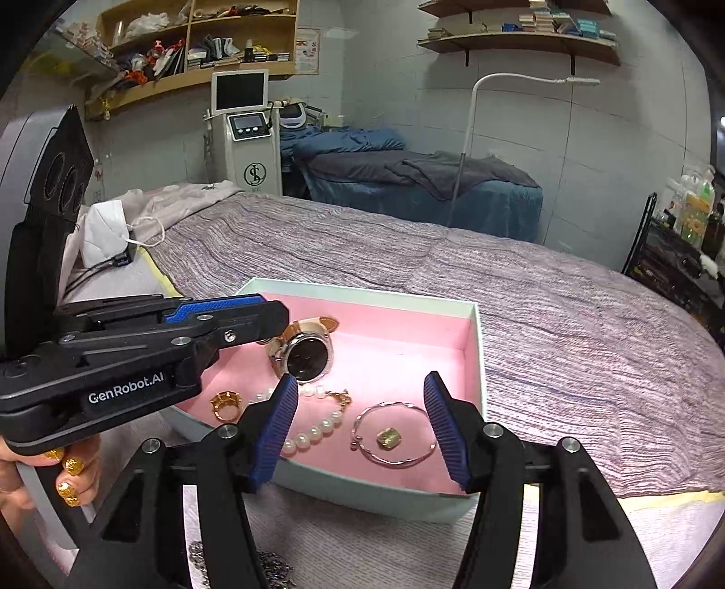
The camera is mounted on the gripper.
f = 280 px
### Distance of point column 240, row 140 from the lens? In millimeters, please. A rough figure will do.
1180 mm

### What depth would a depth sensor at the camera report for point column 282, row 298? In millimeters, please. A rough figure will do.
246 mm

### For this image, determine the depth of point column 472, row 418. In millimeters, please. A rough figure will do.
84 mm

